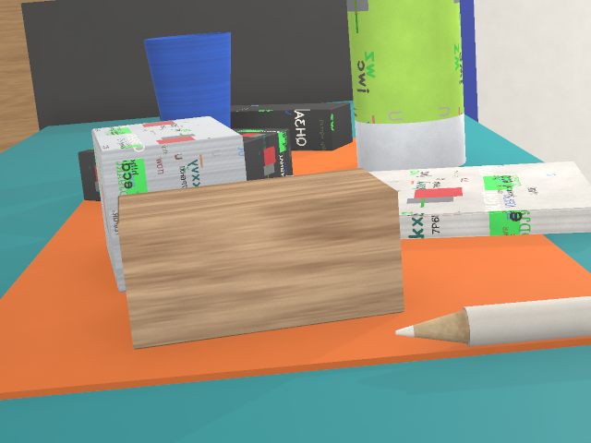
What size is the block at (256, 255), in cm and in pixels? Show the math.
Physical size ~ 12.0 cm
Edge pixels: (124, 272), (400, 237)
Size in pixels = sqrt((400 - 124)**2 + (272 - 237)**2) = 278 px
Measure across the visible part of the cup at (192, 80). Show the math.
Physical size ~ 7.0 cm
Edge pixels: (152, 80), (230, 80)
Size in pixels = 230 - 152 = 78 px
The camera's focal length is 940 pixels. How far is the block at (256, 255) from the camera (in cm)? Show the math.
Depth = focal length * physical size / size in pixels = 940 * 12.0 / 278 = 40.6 cm
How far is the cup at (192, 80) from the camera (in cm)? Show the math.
Depth = focal length * physical size / size in pixels = 940 * 7.0 / 78 = 84.4 cm
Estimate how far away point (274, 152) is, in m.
0.740
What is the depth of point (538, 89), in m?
3.340
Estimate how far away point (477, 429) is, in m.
0.312
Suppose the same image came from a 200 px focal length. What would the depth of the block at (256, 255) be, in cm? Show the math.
Depth = focal length * physical size / size in pixels = 200 * 12.0 / 278 = 8.6 cm
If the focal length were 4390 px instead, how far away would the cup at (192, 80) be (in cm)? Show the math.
Depth = focal length * physical size / size in pixels = 4390 * 7.0 / 78 = 394.0 cm
